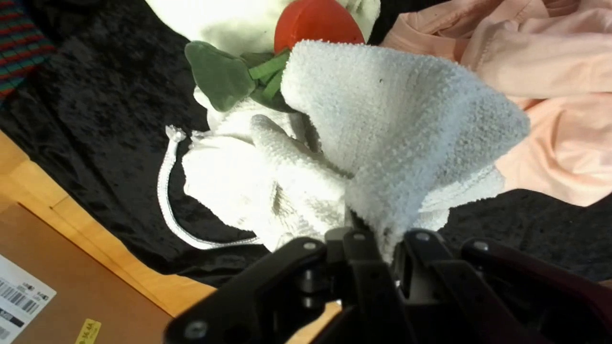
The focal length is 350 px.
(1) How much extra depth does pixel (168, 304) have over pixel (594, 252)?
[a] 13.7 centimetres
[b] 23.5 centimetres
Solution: b
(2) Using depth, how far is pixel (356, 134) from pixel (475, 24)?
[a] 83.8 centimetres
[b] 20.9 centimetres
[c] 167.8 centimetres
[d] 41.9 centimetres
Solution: b
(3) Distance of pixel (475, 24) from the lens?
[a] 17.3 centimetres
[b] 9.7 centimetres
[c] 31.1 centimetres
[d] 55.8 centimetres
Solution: c
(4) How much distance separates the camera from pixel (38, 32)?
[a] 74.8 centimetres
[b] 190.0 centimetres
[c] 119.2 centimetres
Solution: c
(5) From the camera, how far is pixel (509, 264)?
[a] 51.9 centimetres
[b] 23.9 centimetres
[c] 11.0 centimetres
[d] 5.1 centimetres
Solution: c
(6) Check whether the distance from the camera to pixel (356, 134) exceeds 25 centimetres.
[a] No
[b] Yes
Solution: a
